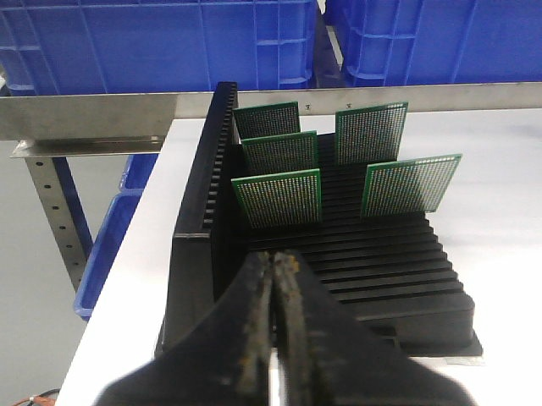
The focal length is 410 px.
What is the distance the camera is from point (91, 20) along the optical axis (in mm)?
504

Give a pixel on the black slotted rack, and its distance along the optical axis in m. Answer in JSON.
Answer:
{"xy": [381, 280], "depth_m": 0.280}

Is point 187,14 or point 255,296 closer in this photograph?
point 255,296

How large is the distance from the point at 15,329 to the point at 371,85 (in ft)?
3.970

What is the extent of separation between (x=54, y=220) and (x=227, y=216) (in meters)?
0.680

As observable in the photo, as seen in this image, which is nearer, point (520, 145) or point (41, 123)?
point (520, 145)

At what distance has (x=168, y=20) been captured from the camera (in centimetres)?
50.6

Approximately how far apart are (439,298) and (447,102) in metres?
0.395

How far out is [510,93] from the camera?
0.577 metres

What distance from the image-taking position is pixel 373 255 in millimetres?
300

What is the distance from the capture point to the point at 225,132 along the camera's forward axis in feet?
1.111

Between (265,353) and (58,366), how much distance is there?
1.243 m

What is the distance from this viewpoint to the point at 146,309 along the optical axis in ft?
0.996

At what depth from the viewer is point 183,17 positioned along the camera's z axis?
504 millimetres

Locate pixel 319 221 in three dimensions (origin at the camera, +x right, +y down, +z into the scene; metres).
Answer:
(0.039, 0.030, 0.334)

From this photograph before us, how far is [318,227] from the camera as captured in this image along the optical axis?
33.1cm

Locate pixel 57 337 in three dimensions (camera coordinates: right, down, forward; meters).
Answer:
(-0.604, 0.431, 1.180)
